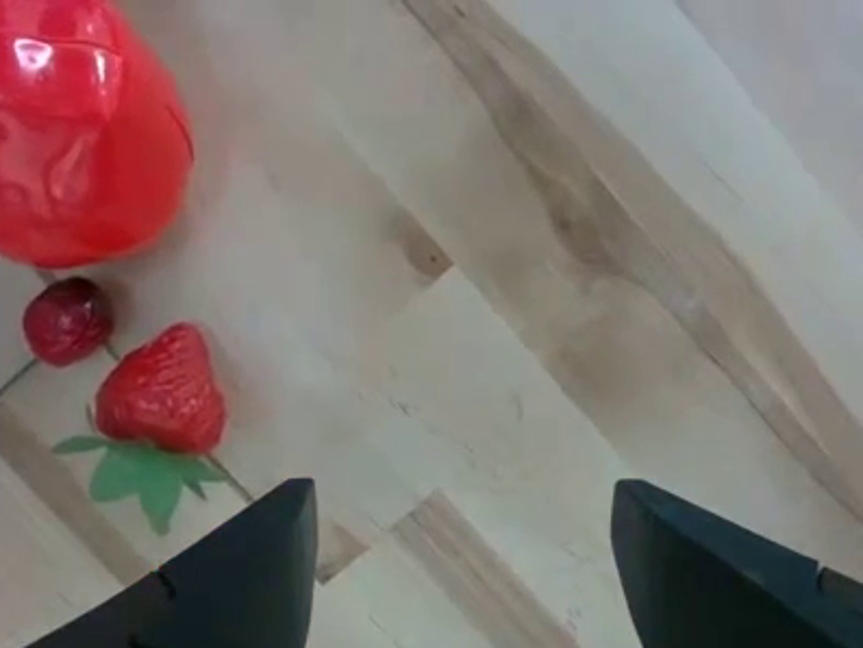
How wide is the strawberry, so I know how far to open the claw? I need it in centimeters. Reply in plain English.
=> I'd estimate 2.7 centimetres.
What's the distance to the strawberry from the camera position? I need it in centimeters. Reply in plain English.
=> Somewhere near 17.0 centimetres.
